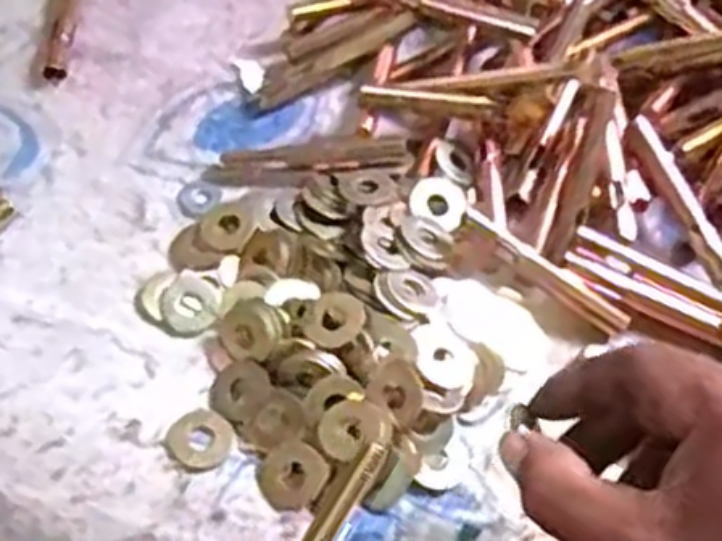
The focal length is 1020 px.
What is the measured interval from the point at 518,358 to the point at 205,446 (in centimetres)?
13.4

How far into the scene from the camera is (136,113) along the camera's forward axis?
0.48 m

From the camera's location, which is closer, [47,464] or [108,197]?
[47,464]

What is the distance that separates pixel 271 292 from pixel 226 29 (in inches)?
6.39

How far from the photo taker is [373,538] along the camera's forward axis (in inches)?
15.12

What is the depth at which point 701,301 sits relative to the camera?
432 millimetres

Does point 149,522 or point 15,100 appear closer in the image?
point 149,522

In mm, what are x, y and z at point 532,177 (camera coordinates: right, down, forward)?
(78, -42, 468)

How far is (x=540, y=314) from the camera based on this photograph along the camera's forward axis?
447mm

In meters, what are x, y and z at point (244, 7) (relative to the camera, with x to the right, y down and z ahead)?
(-0.060, -0.135, 0.519)

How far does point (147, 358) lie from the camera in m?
0.41

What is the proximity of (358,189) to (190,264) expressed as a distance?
0.08 m

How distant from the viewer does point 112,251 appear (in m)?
0.44

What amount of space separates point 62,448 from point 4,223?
0.354 ft

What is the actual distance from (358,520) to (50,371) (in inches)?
5.40

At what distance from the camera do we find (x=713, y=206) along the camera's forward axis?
46.7 centimetres

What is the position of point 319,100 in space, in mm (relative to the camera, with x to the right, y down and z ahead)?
(-20, -82, 490)

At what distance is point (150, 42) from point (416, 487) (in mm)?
246

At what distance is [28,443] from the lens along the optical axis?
388 millimetres

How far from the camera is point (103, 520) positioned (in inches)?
14.97

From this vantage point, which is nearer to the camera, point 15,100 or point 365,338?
point 365,338
